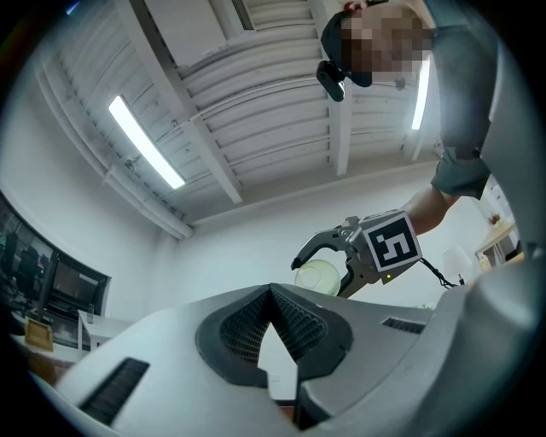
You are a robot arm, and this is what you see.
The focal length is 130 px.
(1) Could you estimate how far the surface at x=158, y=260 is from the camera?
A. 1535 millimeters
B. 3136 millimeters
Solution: A
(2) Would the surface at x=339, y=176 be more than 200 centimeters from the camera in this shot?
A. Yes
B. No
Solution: B
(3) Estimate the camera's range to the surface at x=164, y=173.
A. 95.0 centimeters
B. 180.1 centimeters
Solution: A
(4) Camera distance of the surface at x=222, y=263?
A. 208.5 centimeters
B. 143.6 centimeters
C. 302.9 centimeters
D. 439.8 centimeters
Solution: B
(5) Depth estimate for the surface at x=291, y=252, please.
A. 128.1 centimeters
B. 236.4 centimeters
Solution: A
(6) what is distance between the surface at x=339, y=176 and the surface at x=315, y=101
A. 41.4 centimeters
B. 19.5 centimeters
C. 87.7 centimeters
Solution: C
